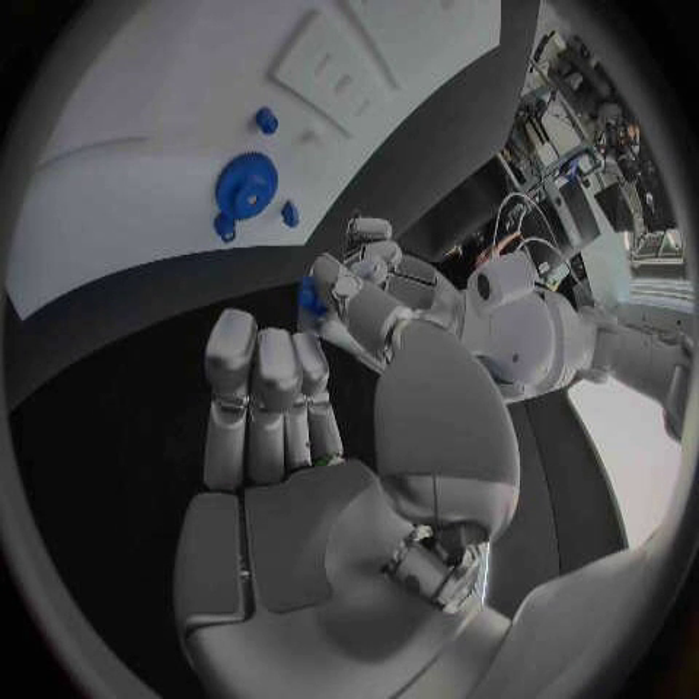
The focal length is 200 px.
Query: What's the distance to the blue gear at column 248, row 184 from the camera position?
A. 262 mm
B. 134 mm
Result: B. 134 mm
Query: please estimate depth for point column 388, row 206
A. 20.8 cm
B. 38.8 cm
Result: B. 38.8 cm
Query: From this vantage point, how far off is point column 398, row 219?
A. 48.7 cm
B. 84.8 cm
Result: A. 48.7 cm
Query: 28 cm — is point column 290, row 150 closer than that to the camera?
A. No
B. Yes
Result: B. Yes
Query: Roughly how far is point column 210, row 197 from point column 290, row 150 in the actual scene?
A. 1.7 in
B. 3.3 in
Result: B. 3.3 in
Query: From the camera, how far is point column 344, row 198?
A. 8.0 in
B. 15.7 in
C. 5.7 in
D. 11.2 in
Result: D. 11.2 in
